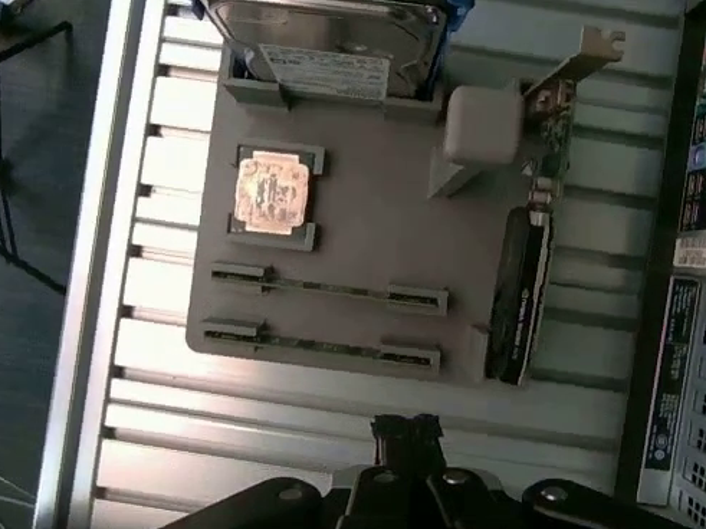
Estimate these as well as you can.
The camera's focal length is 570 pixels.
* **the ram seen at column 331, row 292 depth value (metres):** 0.352
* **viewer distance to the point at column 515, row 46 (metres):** 0.358
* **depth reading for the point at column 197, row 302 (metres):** 0.364
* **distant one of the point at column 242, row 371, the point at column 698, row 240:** point at column 242, row 371
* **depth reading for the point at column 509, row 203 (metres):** 0.353
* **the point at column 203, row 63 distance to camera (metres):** 0.367
